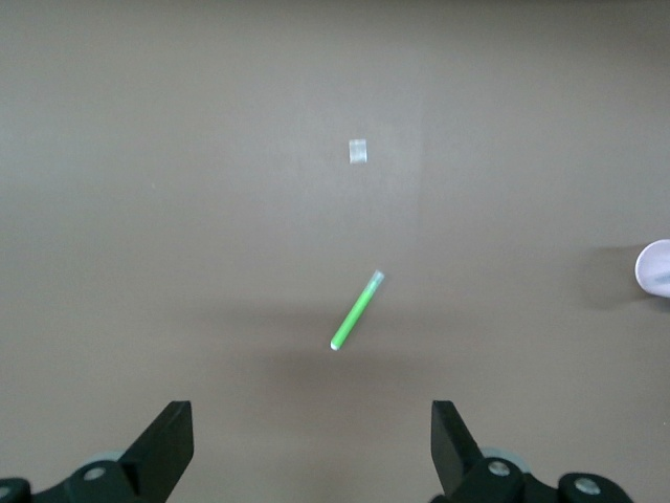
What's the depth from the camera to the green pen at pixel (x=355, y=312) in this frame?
about 59.6 cm
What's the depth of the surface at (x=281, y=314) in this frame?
about 60.7 cm
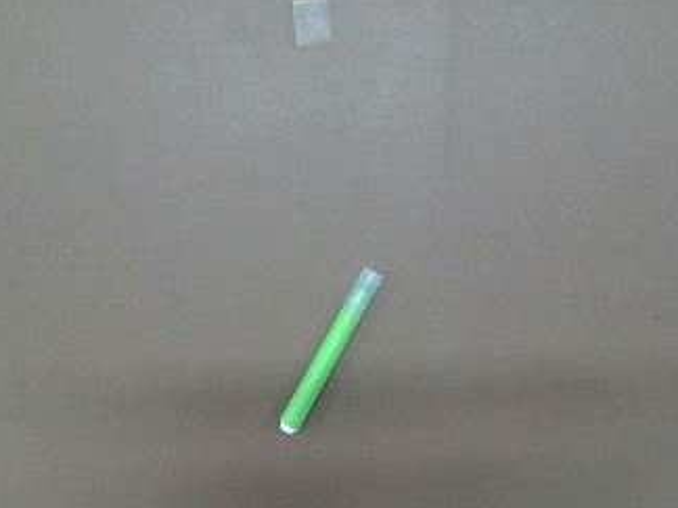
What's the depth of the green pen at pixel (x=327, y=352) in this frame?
about 57.7 cm
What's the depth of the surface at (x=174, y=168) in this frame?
about 57.3 cm
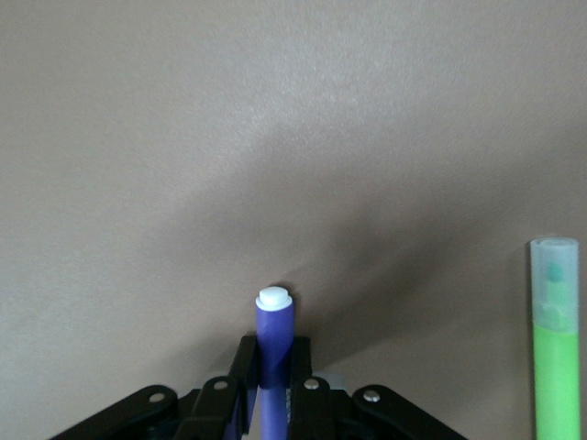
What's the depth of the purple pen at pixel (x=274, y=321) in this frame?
about 14.9 cm
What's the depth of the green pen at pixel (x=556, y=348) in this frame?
about 15.0 cm
